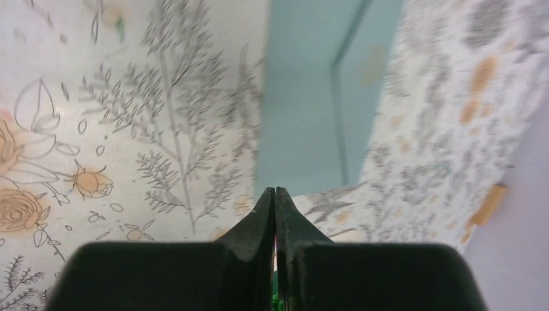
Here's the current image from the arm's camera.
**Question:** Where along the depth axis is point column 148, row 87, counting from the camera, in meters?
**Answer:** 0.152

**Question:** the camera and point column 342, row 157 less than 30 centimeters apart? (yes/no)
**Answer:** yes

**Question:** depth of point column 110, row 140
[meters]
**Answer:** 0.155

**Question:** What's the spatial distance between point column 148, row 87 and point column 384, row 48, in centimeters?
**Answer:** 17.4

